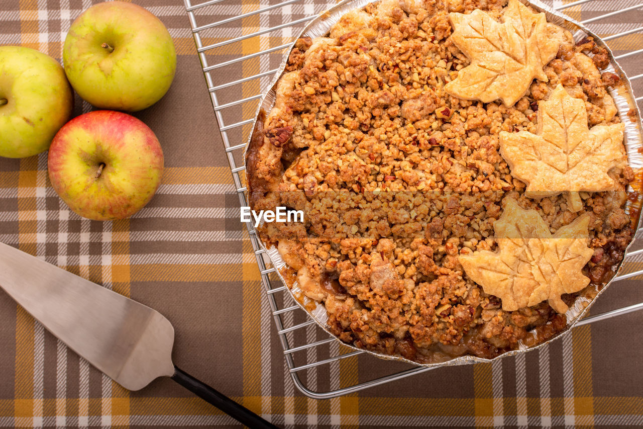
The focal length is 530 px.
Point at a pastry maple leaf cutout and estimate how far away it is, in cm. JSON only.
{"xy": [532, 259], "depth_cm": 28.5}
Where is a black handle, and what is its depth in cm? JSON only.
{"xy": [220, 401], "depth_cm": 35.8}
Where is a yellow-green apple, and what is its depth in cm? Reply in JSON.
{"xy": [105, 164], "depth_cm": 35.8}
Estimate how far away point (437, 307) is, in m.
0.293
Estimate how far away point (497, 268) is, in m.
0.284
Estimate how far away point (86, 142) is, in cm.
34.9
